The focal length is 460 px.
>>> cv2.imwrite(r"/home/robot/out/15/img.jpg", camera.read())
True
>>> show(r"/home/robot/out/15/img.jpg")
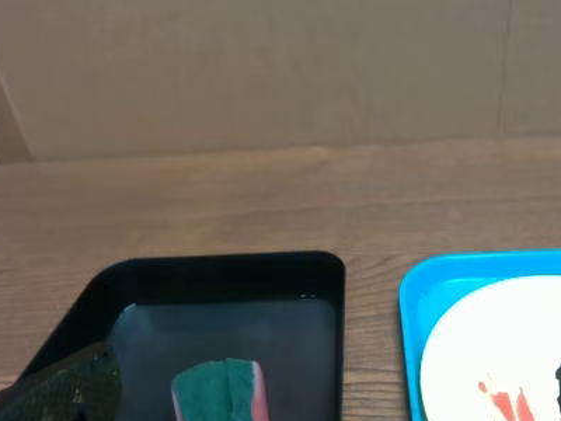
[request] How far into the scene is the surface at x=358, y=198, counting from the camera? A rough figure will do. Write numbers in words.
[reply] Nineteen inches
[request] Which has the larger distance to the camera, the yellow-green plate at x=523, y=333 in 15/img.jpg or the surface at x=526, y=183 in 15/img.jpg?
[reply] The surface at x=526, y=183 in 15/img.jpg
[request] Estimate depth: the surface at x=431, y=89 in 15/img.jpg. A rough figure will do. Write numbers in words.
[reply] Twenty-two inches
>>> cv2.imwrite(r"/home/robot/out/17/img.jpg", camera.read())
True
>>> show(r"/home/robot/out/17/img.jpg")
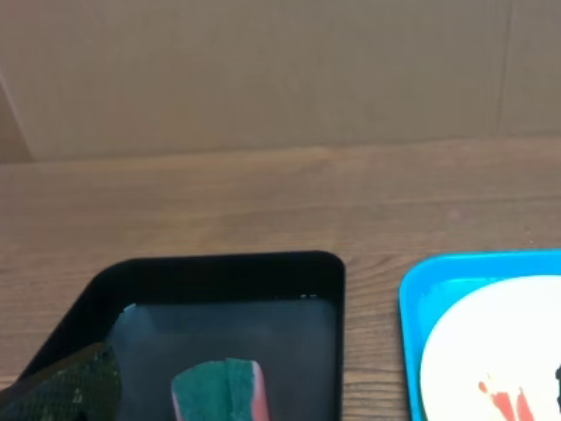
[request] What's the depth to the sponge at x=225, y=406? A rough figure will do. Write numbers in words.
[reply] Ten inches
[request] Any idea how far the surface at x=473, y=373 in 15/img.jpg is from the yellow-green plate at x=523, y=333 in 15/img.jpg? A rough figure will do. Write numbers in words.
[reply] Two inches
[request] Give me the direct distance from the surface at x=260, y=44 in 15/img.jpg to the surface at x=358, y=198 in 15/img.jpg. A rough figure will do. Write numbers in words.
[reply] Nine inches
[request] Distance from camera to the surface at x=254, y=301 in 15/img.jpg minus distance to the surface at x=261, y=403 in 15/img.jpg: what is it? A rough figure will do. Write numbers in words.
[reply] Four inches
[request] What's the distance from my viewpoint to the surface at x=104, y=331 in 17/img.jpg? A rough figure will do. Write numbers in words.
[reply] Fourteen inches
